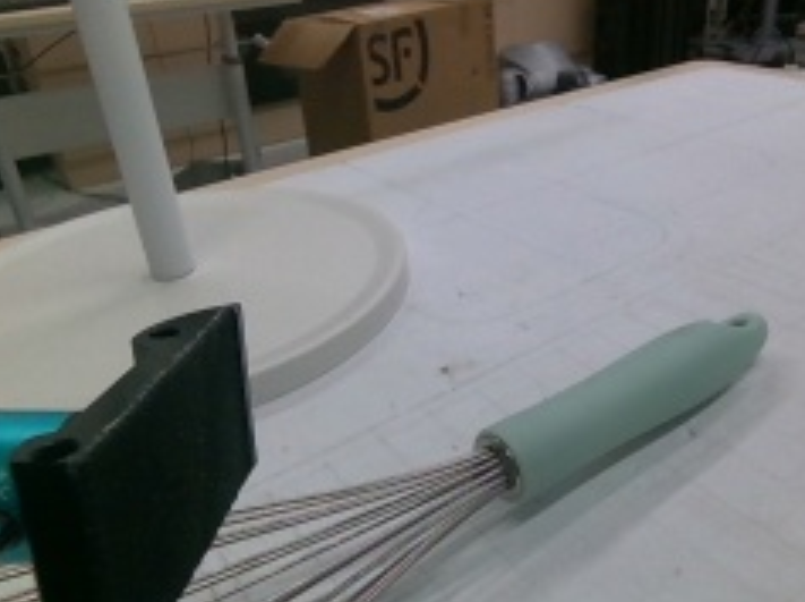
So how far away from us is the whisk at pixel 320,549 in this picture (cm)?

20 cm

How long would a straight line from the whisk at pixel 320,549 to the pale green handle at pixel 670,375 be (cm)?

12 cm

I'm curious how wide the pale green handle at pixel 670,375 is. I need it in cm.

2 cm

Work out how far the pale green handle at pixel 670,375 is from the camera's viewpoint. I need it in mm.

229 mm

